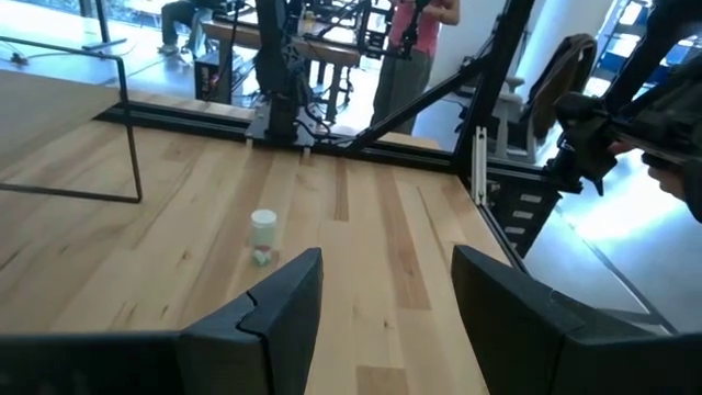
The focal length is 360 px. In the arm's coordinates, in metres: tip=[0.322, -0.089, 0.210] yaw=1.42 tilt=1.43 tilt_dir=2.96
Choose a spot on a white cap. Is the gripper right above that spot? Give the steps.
White cap: at (264, 218)
Spot straight below the gripper: below the picture
Gap right in the picture ≈ -0.078 m
Gap up in the picture ≈ 0.238 m
Picture right, in the arm's axes = (cos(yaw), sin(yaw)) = (cos(1.42), sin(1.42)) = (0.150, 0.989)
Picture up, in the arm's axes = (-sin(yaw), cos(yaw)) = (-0.989, 0.150)
Move = gap right × picture right + gap up × picture up = -0.078 × (0.150, 0.989) + 0.238 × (-0.989, 0.150) = (-0.247, -0.041) m
Goal = tip + move = (0.322, -0.089) + (-0.247, -0.041) = (0.075, -0.130) m
Length of the move = √((-0.247)² + (-0.041)²) = 0.250 m
Lined up (within 0.02 m)? 0.250 ≥ 0.02, so no
